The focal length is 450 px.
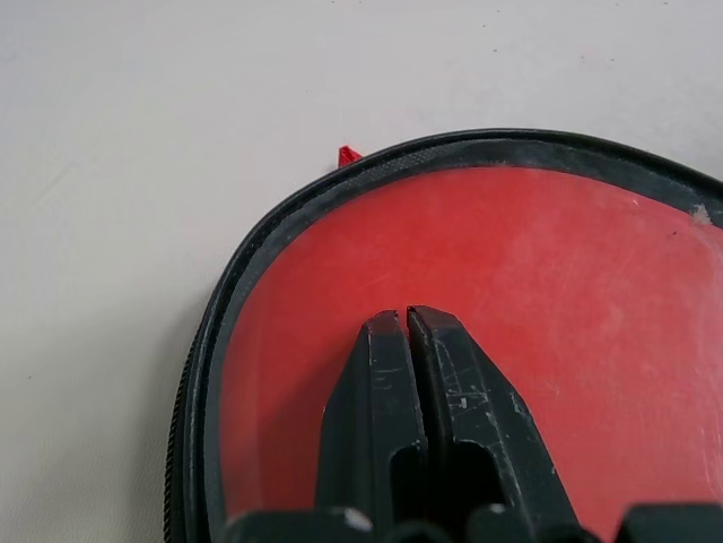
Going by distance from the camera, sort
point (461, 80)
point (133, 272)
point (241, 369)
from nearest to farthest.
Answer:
point (241, 369)
point (133, 272)
point (461, 80)

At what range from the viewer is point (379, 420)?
64 mm

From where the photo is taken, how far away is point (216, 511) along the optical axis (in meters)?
0.077

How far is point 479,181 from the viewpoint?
0.461ft

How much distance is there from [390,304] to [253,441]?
0.045 m

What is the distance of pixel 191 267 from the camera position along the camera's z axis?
145 millimetres

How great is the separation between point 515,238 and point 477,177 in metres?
0.024

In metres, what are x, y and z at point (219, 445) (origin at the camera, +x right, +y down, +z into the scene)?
(-0.029, 0.034, 0.089)

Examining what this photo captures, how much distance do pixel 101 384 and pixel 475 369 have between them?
10.2 cm

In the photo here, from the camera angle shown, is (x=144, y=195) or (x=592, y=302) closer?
(x=592, y=302)

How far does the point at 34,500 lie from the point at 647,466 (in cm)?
13.7

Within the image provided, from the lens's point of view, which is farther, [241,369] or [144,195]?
[144,195]

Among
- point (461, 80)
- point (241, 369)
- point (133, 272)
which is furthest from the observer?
point (461, 80)

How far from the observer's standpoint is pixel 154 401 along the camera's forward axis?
0.387 ft

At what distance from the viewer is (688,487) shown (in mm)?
92

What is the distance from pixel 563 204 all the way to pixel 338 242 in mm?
73

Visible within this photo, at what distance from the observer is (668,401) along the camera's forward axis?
0.104 m

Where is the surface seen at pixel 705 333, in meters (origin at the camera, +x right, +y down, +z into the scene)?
(0.090, 0.015, 0.116)

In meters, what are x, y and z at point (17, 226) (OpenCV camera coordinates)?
(-0.121, -0.017, 0.155)

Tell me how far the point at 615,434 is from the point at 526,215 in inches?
2.60

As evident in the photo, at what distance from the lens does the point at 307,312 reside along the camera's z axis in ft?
0.359

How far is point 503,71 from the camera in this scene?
0.225 m
